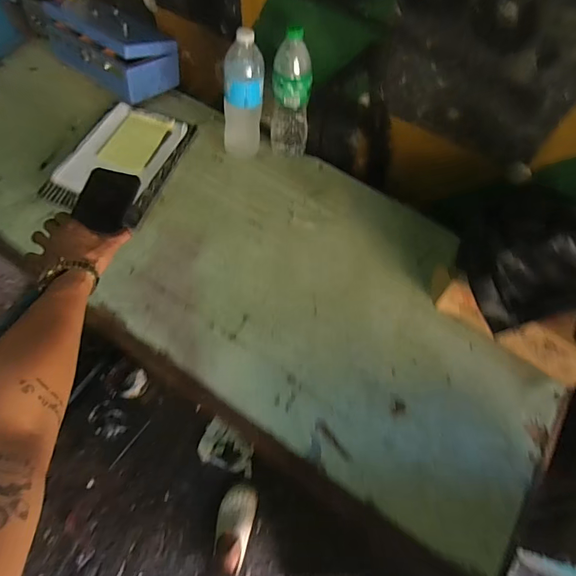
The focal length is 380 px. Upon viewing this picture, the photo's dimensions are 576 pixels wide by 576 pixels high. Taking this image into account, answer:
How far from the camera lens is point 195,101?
0.969 metres

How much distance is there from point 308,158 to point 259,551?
3.839ft

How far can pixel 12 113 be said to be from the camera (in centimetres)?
89.8

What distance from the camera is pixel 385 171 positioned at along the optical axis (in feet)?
2.802

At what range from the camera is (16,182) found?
0.818 metres

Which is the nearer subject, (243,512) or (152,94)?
(152,94)

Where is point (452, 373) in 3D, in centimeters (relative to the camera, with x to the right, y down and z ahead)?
(30.1, 15.5, 70.0)

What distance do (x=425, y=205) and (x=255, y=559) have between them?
1153 millimetres

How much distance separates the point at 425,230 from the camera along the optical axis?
815 millimetres

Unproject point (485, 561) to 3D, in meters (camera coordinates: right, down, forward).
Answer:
(0.304, 0.421, 0.589)

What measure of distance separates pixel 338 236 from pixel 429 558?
0.575 metres

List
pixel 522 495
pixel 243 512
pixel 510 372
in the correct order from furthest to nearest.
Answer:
1. pixel 243 512
2. pixel 510 372
3. pixel 522 495

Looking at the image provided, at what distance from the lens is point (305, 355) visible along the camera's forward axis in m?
0.694

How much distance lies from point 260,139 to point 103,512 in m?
1.246

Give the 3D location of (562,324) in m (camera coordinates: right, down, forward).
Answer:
(0.458, 0.061, 0.638)

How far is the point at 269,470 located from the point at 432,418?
757 mm

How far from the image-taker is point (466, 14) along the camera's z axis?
0.546 meters

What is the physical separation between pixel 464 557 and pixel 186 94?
112.7 centimetres

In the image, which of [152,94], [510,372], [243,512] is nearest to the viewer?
[510,372]

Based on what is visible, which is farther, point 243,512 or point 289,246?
point 243,512

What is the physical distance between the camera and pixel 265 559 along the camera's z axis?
1.187 m

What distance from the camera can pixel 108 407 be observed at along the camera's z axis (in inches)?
51.48

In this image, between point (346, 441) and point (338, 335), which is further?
point (338, 335)
